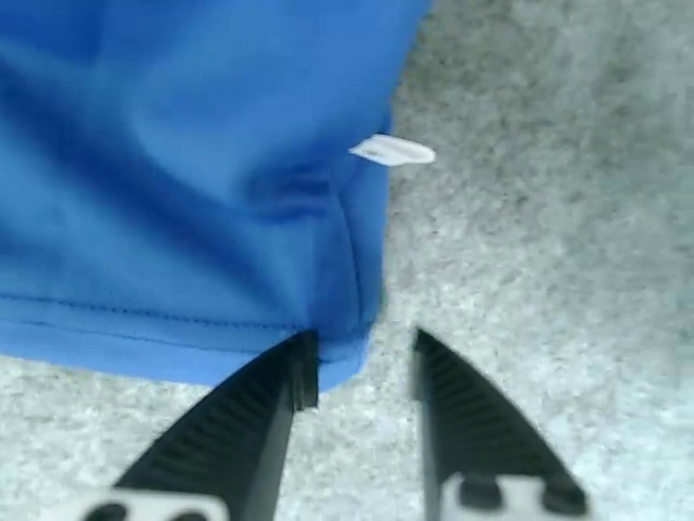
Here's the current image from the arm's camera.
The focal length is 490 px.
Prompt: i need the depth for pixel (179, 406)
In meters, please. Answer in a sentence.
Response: Pixel (179, 406) sits 0.139 m from the camera.

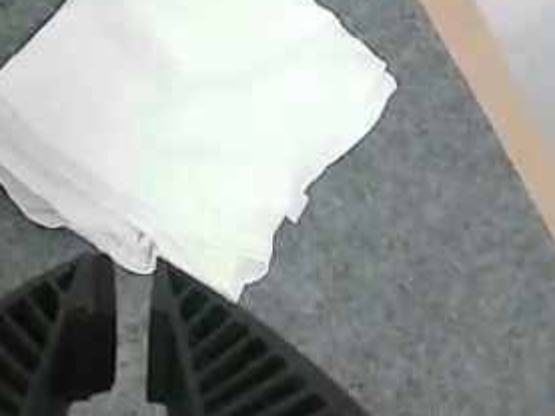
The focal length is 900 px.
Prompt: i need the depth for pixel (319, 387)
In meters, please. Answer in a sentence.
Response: Pixel (319, 387) sits 0.106 m from the camera.

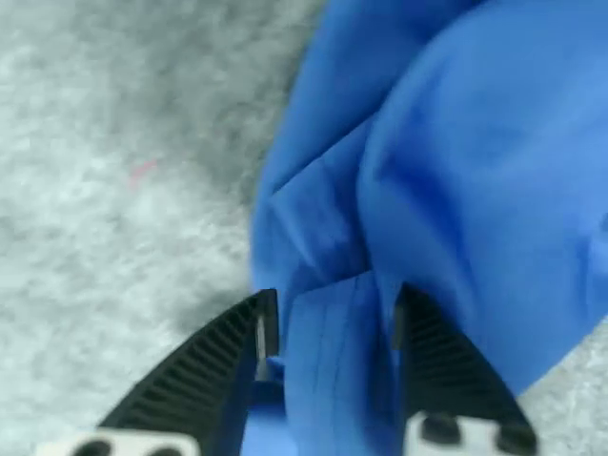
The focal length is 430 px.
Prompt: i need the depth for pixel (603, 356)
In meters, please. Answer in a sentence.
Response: Pixel (603, 356) sits 0.179 m from the camera.

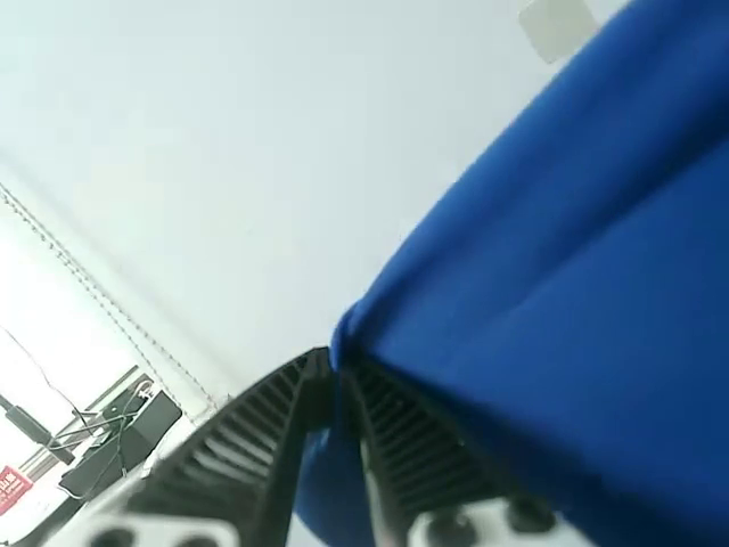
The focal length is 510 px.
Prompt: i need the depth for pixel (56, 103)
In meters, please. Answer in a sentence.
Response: Pixel (56, 103) sits 0.627 m from the camera.

